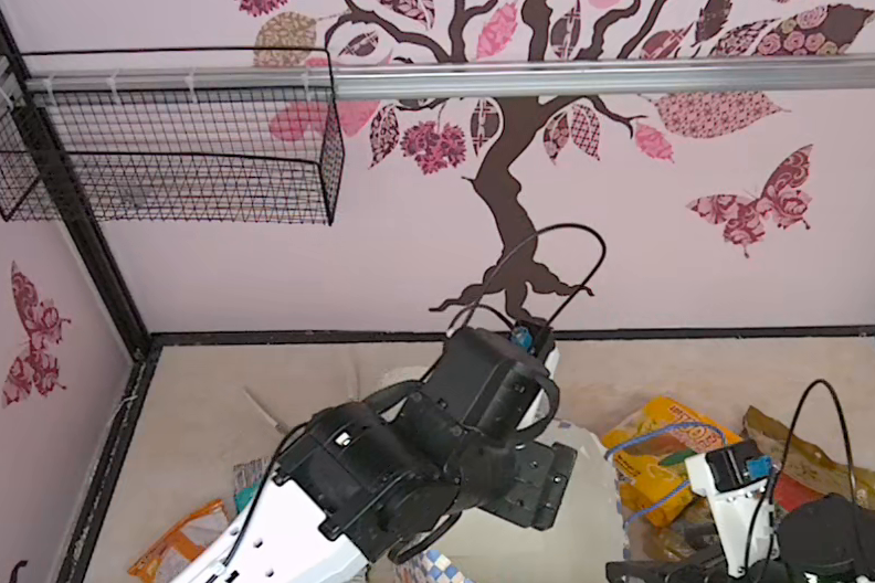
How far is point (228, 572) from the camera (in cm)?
43.0
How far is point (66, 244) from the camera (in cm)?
108.4
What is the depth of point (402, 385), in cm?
51.2
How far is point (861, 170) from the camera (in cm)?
109.3
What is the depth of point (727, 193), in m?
1.112
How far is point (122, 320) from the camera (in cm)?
120.7
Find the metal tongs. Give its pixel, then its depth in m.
(264, 412), 1.123 m
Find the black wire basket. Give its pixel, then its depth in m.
(129, 157), 1.242 m
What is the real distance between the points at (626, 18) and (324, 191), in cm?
39.9
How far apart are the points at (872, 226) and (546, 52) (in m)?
0.544
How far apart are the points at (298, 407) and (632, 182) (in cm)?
56.0
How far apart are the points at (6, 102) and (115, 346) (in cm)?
42.0
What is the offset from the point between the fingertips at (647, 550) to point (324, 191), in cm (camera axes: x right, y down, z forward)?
-30.9, -35.2, 19.2
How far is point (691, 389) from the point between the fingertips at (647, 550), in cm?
56.4
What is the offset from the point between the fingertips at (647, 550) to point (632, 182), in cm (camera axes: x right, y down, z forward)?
6.2, -42.5, 41.4
